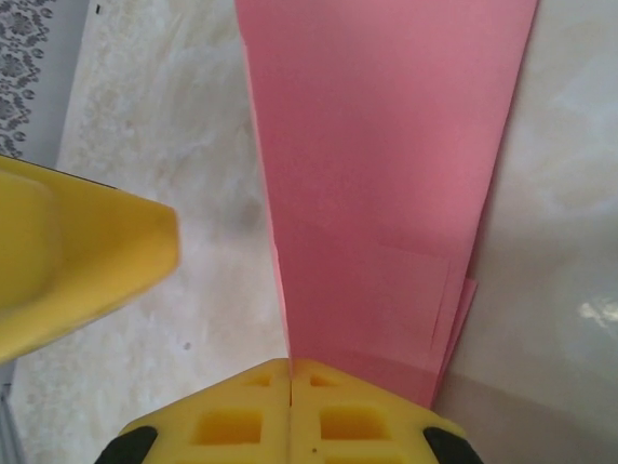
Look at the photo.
**How far left or right, up or down, and forward or back must the fingertips move to reach the pink paper sheet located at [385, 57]? Give it in millimetres.**
27 to the right / 61 up / 63 forward

